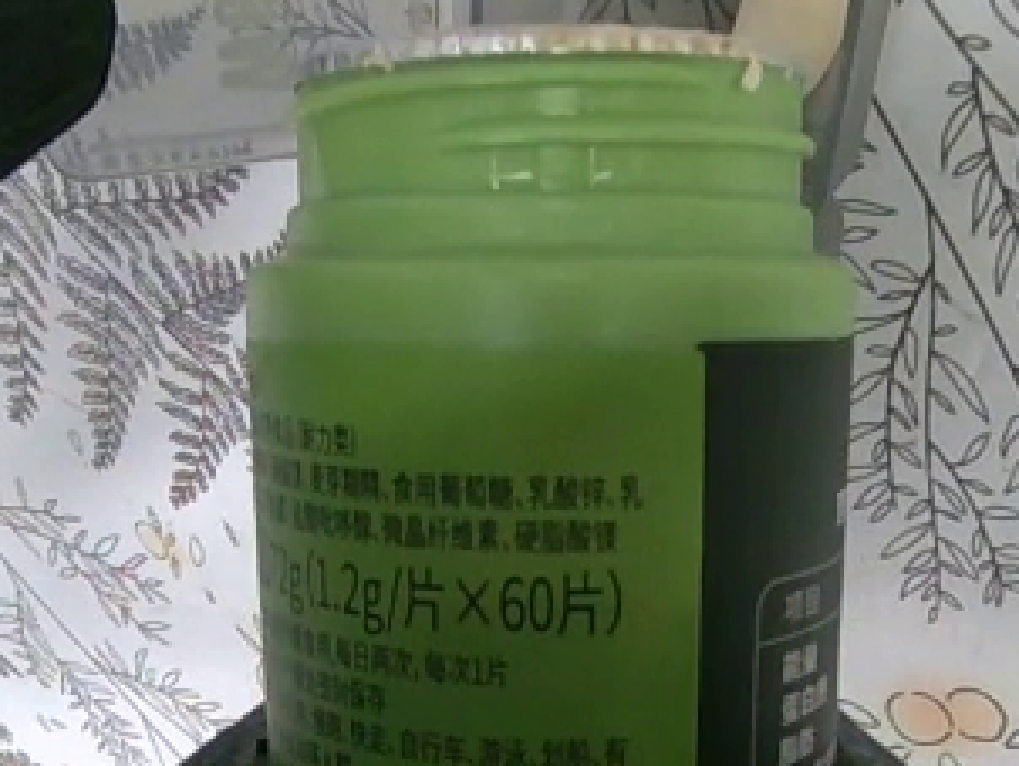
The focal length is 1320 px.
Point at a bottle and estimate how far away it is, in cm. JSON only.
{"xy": [548, 335], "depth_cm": 8.6}
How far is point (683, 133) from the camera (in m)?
0.09
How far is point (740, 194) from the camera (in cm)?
9.4
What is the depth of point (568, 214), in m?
0.09
